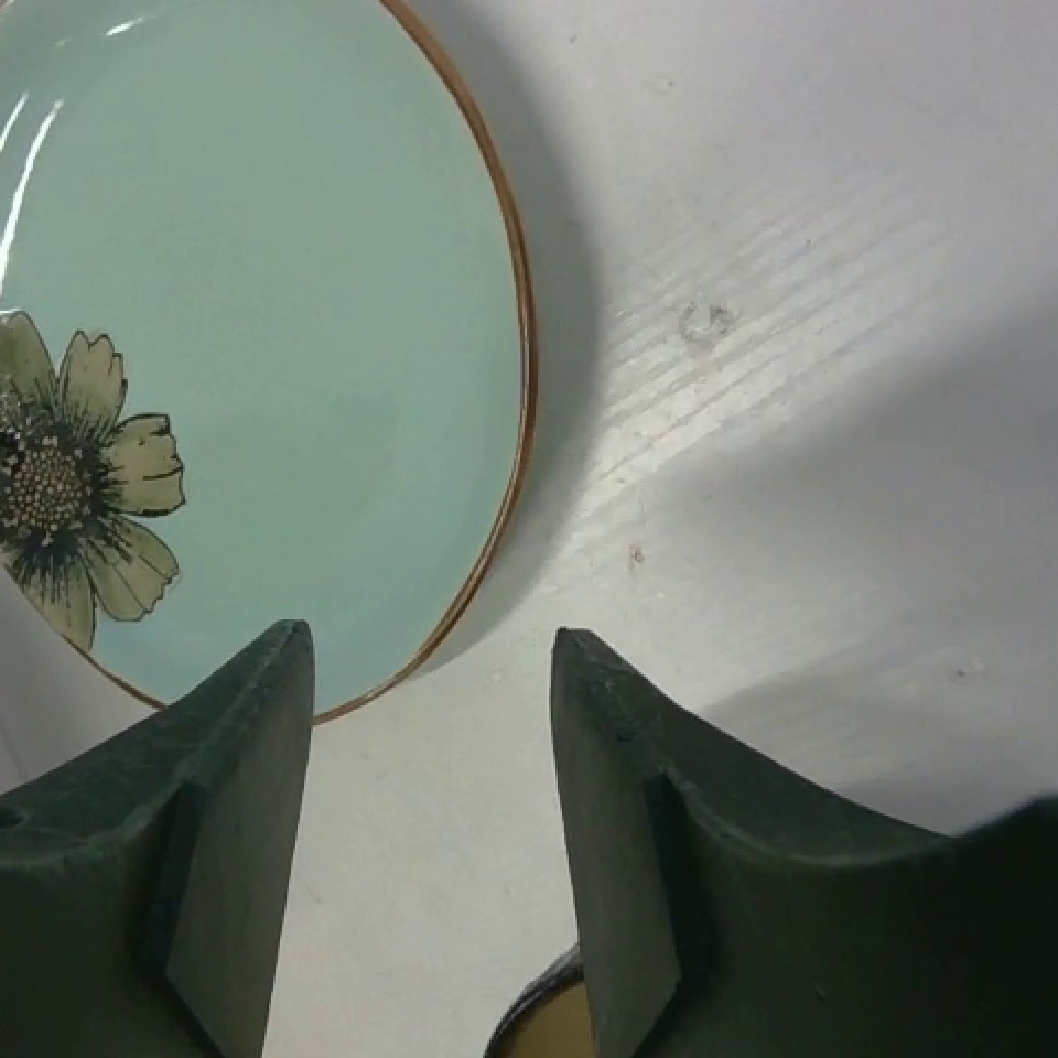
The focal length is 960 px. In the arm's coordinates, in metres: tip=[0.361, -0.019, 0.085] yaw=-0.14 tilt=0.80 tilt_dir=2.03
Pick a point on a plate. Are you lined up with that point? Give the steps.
Plate: at (232, 314)
Going straight down, the gripper lands at: (611, 539)
Gap right in the picture ≈ -0.107 m
Gap up in the picture ≈ 0.049 m
Picture right, in the arm's axes = (cos(yaw), sin(yaw)) = (cos(-0.14), sin(-0.14)) = (0.990, -0.140)
Picture up, in the arm's axes = (-sin(yaw), cos(yaw)) = (0.140, 0.990)
Move = gap right × picture right + gap up × picture up = -0.107 × (0.990, -0.140) + 0.049 × (0.140, 0.990) = (-0.099, 0.063) m
New position = tip + move = (0.361, -0.019) + (-0.099, 0.063) = (0.262, 0.044) m
Length of the move = √((-0.099)² + 0.063²) = 0.117 m
Lined up (within 0.02 m)? 0.117 ≥ 0.02, so no
